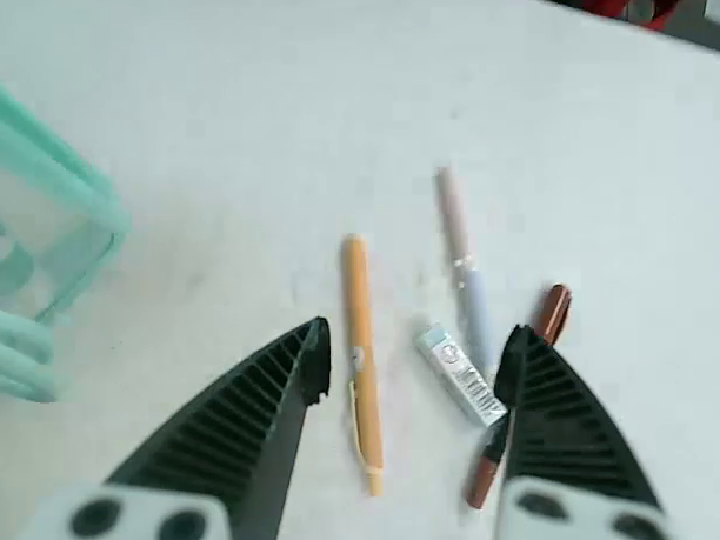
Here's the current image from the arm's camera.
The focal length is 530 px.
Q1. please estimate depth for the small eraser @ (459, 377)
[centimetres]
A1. 29.8 cm.

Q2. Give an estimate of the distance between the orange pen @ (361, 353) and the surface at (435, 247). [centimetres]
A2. 8.6 cm.

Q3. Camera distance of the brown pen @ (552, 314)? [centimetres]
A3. 32.8 cm.

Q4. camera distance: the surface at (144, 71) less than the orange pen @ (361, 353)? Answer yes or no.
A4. No.

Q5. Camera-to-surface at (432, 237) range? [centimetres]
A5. 33.9 cm.

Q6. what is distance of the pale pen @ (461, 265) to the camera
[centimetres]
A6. 33.4 cm.

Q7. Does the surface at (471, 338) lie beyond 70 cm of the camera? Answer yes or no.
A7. No.

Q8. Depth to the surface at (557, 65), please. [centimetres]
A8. 40.4 cm.

